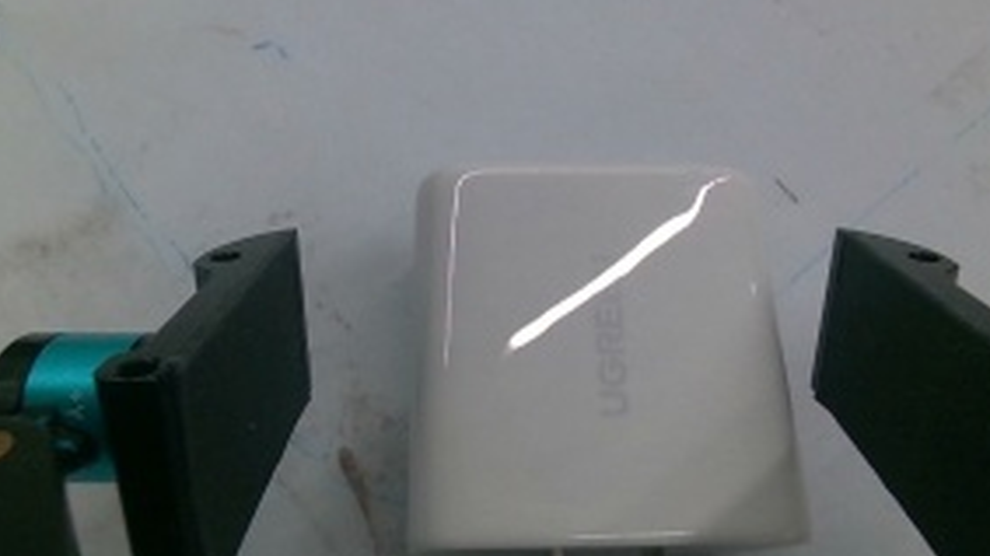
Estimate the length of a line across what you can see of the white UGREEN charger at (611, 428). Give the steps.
Physical size ≈ 4.5 cm
Opposite edges: (414, 428), (792, 428)
Size in pixels = 792 - 414 = 378 px
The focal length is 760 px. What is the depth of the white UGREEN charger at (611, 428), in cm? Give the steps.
Depth = focal length · physical size / size in pixels = 760 · 4.5 / 378 = 9.0 cm
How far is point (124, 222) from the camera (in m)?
0.12
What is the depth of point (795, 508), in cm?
8.6
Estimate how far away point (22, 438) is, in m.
0.06
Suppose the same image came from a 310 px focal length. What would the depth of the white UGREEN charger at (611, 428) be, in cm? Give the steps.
Depth = focal length · physical size / size in pixels = 310 · 4.5 / 378 = 3.7 cm
